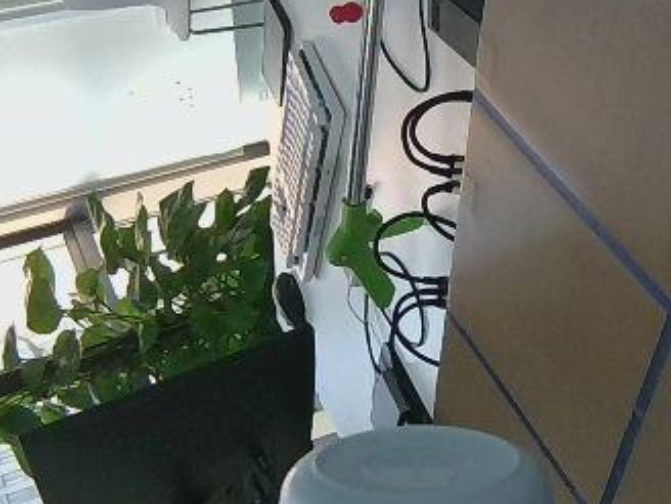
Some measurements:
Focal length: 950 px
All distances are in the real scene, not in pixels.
### Give an estimate of the distance between the spot at pixel (442,218) and the spot at pixel (62,371).
235.7 cm

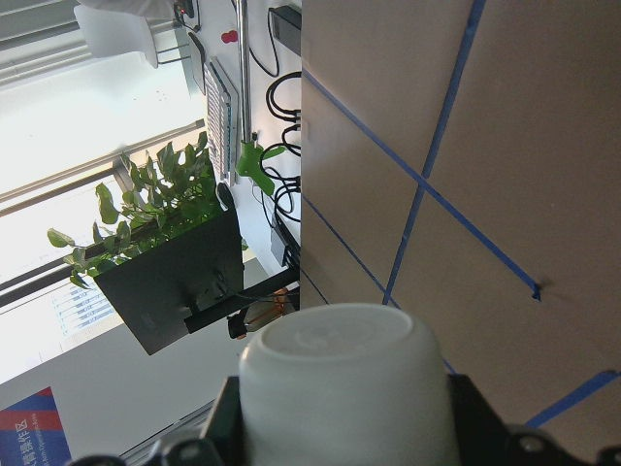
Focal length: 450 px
### Give an estimate of the distance between the spot at pixel (598,221) and the spot at pixel (138,408).
240.9 cm

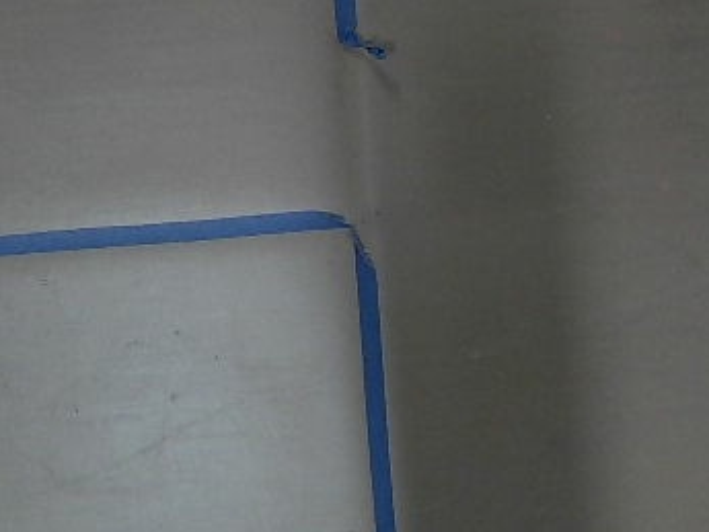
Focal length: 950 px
### Give an estimate of the distance between the spot at pixel (599,111) and the spot at pixel (303,401).
20.4 cm

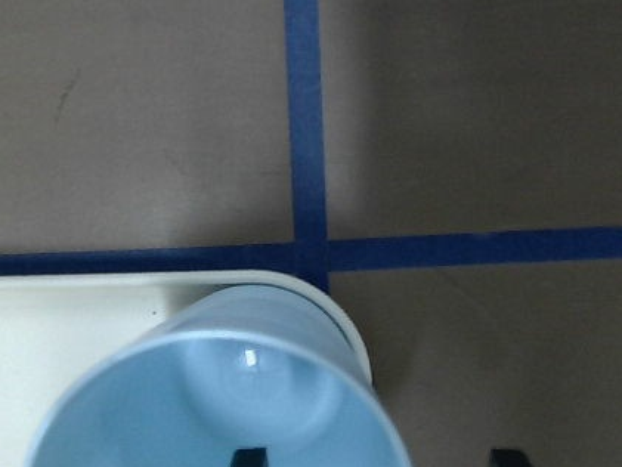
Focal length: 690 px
### Give an estimate of the distance between the spot at pixel (148,452) and the spot at pixel (472,179).
11.9 cm

